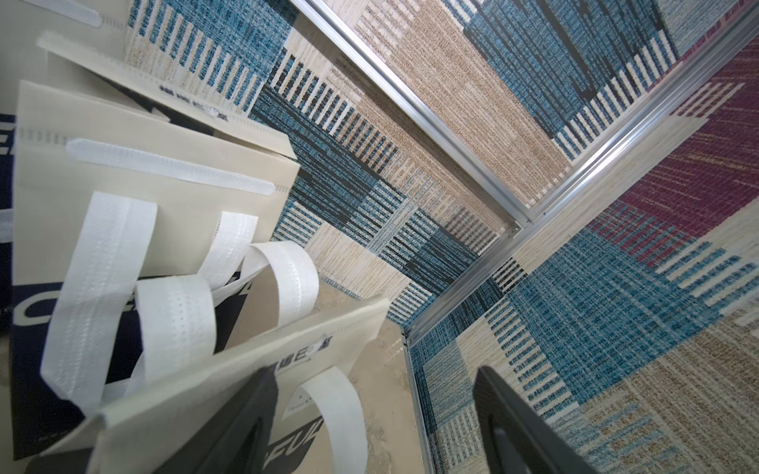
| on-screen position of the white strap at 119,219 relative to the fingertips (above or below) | above |
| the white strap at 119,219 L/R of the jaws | left |
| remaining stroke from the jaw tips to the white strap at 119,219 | 0.058 metres |
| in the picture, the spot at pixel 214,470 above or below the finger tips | below |
